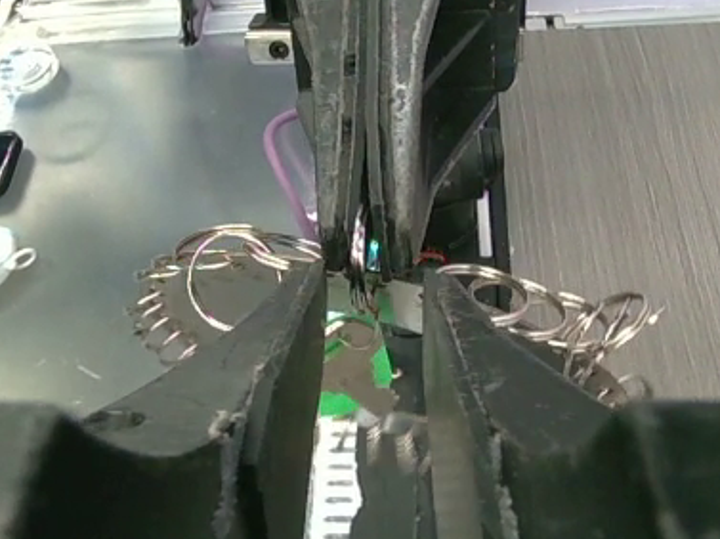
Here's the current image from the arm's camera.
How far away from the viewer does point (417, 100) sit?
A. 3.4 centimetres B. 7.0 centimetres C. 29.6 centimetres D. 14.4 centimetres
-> D.
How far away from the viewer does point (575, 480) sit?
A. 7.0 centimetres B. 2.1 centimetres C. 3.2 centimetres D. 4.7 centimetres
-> D.
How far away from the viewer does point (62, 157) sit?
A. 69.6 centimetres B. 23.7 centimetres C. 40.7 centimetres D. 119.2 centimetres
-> A.
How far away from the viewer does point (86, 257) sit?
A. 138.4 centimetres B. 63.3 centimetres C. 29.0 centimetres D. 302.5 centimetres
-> B.
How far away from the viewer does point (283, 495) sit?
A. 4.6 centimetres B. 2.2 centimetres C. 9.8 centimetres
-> C.
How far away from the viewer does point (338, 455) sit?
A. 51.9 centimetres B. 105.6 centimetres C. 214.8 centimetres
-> A.
